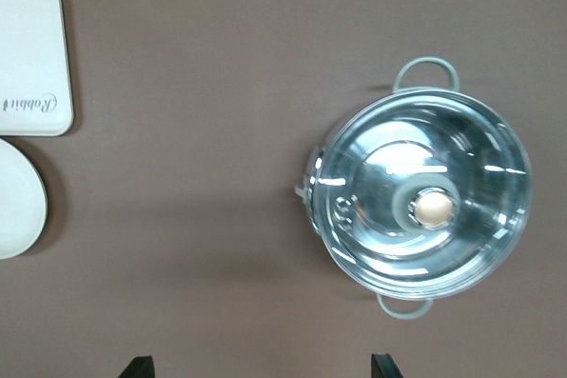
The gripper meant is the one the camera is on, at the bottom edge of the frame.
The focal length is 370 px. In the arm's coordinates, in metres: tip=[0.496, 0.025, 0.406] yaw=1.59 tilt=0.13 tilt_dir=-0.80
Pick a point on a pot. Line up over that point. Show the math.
Pot: at (420, 215)
Going straight down, the gripper lands at: (303, 212)
Error right in the picture: about 0.126 m
Error up in the picture: about 0.026 m
Picture right, in the arm's axes = (cos(yaw), sin(yaw)) = (cos(1.59), sin(1.59)) = (-0.019, 1.000)
Picture up, in the arm's axes = (-sin(yaw), cos(yaw)) = (-1.000, -0.019)
Move = error right * picture right + error up * picture up = 0.126 * (-0.019, 1.000) + 0.026 * (-1.000, -0.019) = (-0.028, 0.126) m
Goal = tip + move = (0.496, 0.025) + (-0.028, 0.126) = (0.468, 0.151) m
Distance to move = sqrt((-0.028)^2 + 0.126^2) = 0.129 m
Lined up before moving (within 0.02 m)? 0.129 >= 0.02, so no
